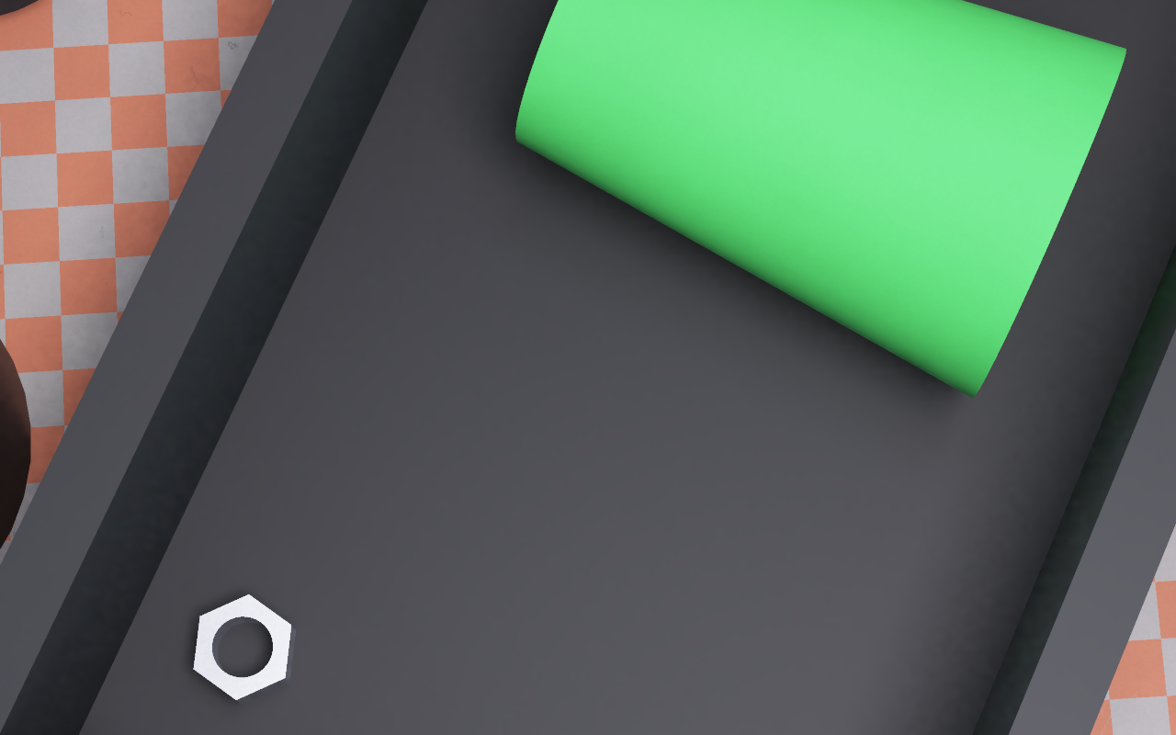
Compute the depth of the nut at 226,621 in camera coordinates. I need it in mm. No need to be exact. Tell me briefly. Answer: About 619 mm.
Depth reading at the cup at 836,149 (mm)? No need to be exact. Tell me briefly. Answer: About 577 mm.
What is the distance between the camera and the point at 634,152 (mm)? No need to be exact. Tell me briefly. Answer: 592 mm from the camera.
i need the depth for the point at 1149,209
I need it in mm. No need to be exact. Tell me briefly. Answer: Estimated at 647 mm.
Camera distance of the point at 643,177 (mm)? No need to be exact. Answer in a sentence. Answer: Its depth is about 596 mm.
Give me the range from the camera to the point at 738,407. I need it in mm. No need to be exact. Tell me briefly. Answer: Somewhere near 638 mm.
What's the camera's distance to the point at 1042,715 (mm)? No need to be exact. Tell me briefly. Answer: Looks like 553 mm.
